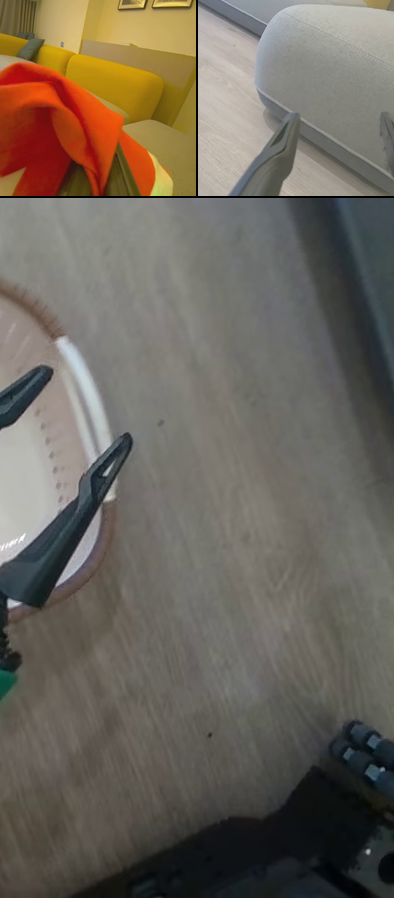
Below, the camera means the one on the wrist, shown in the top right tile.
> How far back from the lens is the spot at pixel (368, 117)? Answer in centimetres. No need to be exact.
Approximately 43 cm.
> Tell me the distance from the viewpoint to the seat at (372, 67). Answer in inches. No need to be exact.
Estimated at 16 in.
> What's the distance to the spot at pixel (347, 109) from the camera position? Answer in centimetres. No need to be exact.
Maybe 46 cm.
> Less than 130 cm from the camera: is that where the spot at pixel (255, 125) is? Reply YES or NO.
YES
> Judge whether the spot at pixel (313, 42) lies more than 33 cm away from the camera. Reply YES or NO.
YES
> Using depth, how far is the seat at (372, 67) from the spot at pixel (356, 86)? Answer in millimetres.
About 54 mm.
